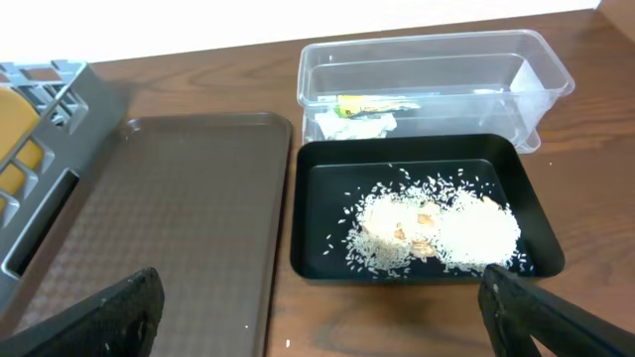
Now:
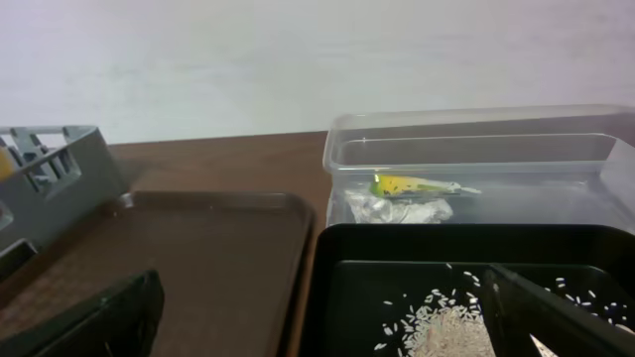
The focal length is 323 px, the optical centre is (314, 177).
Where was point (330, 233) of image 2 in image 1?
[306, 149]
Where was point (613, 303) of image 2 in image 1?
[487, 183]
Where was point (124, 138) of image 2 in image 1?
[100, 56]
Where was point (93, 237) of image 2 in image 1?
[117, 160]
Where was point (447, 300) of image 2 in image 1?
[386, 189]
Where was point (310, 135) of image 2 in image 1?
[281, 45]
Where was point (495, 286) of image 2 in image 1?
on the gripper
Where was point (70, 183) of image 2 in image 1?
[83, 118]
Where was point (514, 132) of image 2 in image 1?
[450, 54]
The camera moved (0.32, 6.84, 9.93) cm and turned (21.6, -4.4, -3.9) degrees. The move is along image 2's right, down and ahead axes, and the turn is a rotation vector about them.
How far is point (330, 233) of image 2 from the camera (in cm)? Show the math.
Same point in image 1: (306, 149)
Lens distortion: small
Corrected for the turn = (306, 149) rotated by (-21.6, 4.4, 3.9) degrees = (329, 274)
Disparity in y = 274 − 233 = 41 px
Pixels from centre = 274 − 177 = 97 px
Depth = (focal length × move down − pixels from centre × move ahead) ÷ disparity = (323 × 6.84 − 97 × 9.93) ÷ 41 = (2209.32 − 963.21) ÷ 41 = 1246.11 ÷ 41 = 30.4 cm
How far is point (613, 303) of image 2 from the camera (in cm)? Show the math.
Same point in image 1: (487, 183)
Lens distortion: small
Corrected for the turn = (487, 183) rotated by (-21.6, 4.4, 3.9) degrees = (534, 331)
Disparity in x = 534 − 613 = -79 px
Pixels from centre = 534 − 314 = 220 px
Depth = (focal length × move right − pixels from centre × move ahead) ÷ disparity = (323 × 0.32 − 220 × 9.93) ÷ (-79) = (103.36 − 2184.6) ÷ (-79) = -2081.24 ÷ (-79) = 26.3 cm
